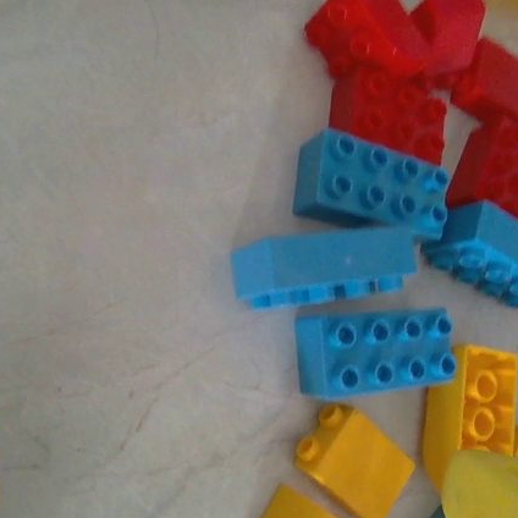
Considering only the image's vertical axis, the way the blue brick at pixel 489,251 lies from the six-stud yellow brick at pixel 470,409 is up.
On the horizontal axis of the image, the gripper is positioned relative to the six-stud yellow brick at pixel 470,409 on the left.
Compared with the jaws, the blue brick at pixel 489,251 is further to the right in the image.
